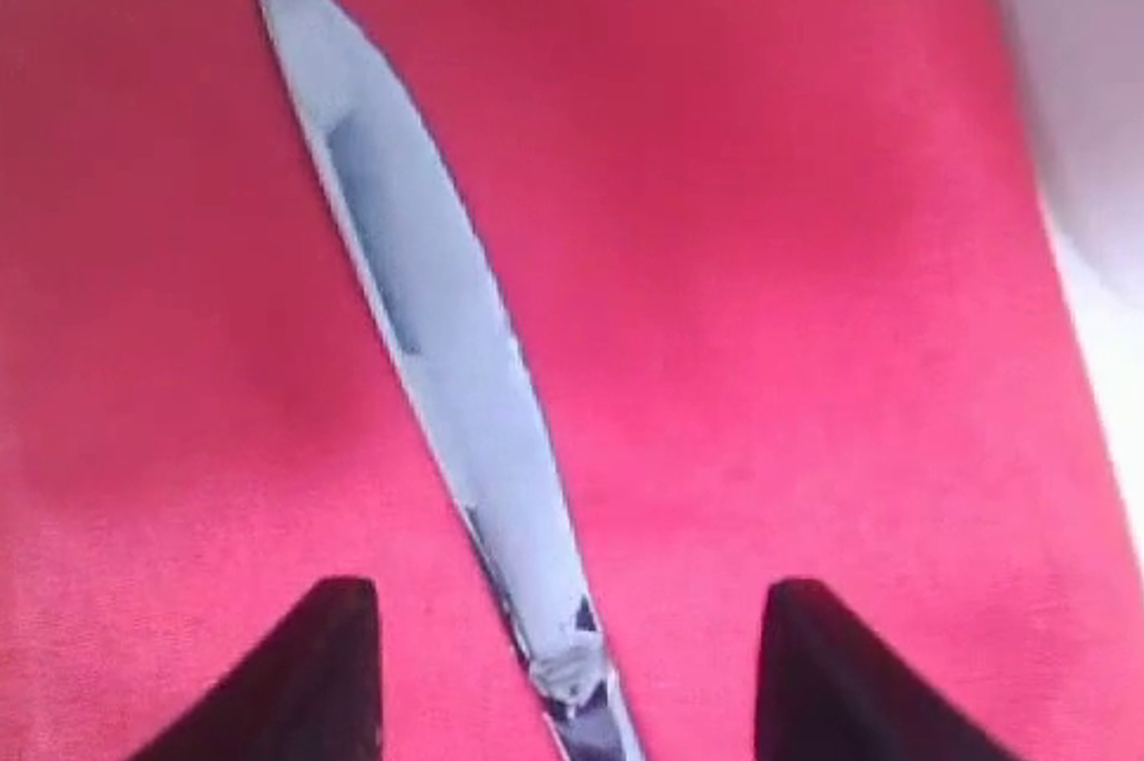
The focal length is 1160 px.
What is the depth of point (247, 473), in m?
0.144
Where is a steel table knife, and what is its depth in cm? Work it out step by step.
Location: (431, 327)
Endpoints: (447, 484), (550, 442)
Span in the image = sqrt((550 - 447)**2 + (484 - 442)**2) = 111 px
True span ~ 1.4 cm
Depth = focal length * true span / span in the image = 1160 * 1.4 / 111 = 14.6 cm
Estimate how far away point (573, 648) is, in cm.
14.7
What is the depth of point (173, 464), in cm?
14.2
